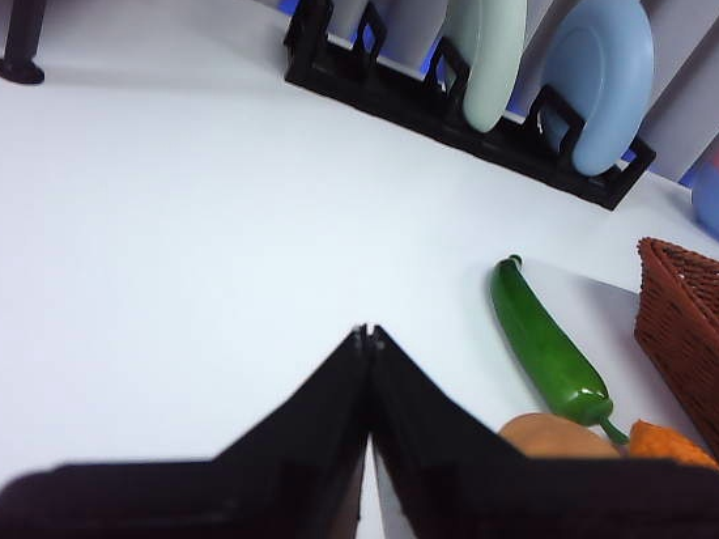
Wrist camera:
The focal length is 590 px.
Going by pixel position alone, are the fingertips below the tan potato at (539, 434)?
no
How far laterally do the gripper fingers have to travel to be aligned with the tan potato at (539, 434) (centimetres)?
6.8 cm right
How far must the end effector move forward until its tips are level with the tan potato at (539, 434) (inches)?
3.1 in
